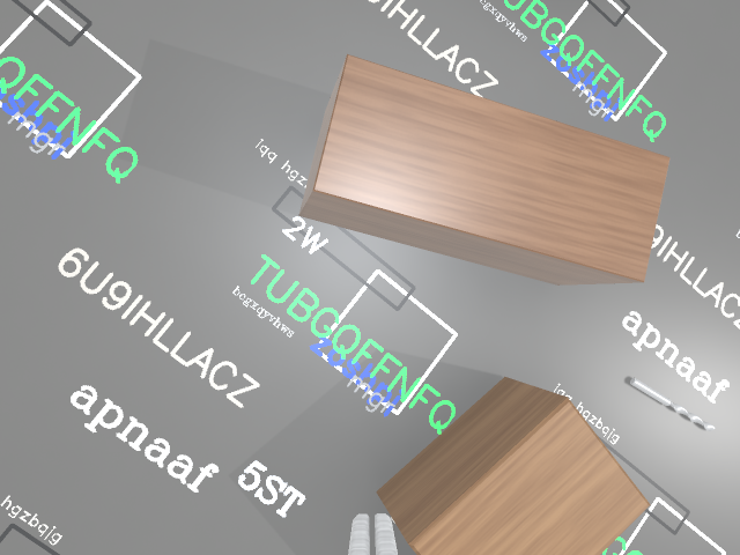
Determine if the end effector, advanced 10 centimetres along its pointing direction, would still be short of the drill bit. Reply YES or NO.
YES.
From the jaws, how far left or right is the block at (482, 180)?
4.3 centimetres to the right.
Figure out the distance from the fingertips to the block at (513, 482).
12.9 centimetres.
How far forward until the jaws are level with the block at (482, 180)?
12.7 centimetres.
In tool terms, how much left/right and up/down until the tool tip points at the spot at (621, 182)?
10.0 centimetres to the right / 4.5 centimetres up.
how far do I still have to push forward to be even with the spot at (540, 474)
10.0 centimetres.
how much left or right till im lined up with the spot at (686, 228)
17.0 centimetres to the right.
